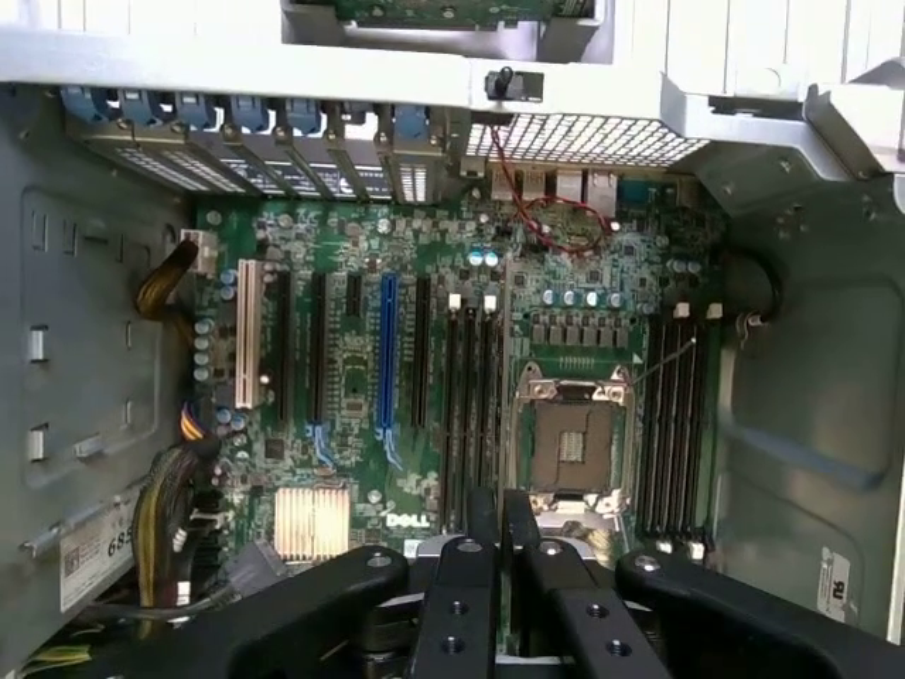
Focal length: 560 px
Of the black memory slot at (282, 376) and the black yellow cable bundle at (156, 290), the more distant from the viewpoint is the black memory slot.
